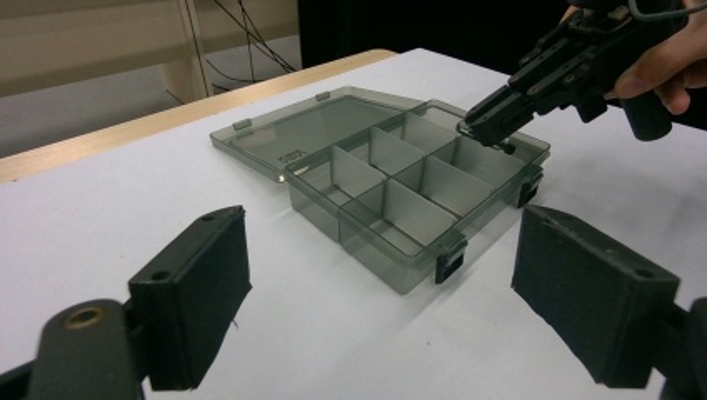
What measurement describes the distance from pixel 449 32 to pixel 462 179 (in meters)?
0.98

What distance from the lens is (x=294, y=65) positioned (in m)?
2.21

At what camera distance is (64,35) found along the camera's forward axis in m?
1.29

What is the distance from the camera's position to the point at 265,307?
0.23 m

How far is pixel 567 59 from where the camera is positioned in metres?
0.26

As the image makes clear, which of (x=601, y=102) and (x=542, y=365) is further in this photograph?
(x=601, y=102)

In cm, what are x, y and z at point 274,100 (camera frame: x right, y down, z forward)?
(-10.2, -12.9, 47.3)

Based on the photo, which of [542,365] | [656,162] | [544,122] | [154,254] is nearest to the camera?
[542,365]

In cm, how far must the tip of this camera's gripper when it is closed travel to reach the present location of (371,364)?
12.7

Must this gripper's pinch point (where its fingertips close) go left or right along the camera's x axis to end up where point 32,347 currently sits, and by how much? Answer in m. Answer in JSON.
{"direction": "left", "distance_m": 0.194}

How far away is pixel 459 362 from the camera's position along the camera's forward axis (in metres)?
0.21

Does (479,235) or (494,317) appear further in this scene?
(479,235)

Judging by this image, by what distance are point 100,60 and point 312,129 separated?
143.3cm

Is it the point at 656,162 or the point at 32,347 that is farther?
the point at 656,162

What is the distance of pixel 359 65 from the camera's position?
63.3 centimetres

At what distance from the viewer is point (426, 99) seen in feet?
1.59

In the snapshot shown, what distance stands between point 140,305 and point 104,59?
1.72 m

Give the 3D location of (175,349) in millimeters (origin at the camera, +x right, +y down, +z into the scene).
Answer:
(-32, 27, 66)

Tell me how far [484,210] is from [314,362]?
15.6 cm

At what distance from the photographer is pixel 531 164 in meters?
0.29

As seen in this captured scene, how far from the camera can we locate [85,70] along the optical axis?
138.1 cm

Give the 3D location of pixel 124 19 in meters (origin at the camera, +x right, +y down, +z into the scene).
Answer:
(-0.871, -0.690, 1.368)

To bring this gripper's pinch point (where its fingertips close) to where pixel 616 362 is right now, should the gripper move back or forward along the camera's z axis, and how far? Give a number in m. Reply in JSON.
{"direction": "back", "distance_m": 0.045}

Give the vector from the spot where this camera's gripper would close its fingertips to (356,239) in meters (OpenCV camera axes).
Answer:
(-0.008, 0.021, 0.137)

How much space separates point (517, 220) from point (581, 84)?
119 mm

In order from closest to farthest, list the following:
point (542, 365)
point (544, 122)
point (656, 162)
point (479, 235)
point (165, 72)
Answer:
1. point (542, 365)
2. point (479, 235)
3. point (656, 162)
4. point (544, 122)
5. point (165, 72)

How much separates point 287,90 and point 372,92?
0.14 metres
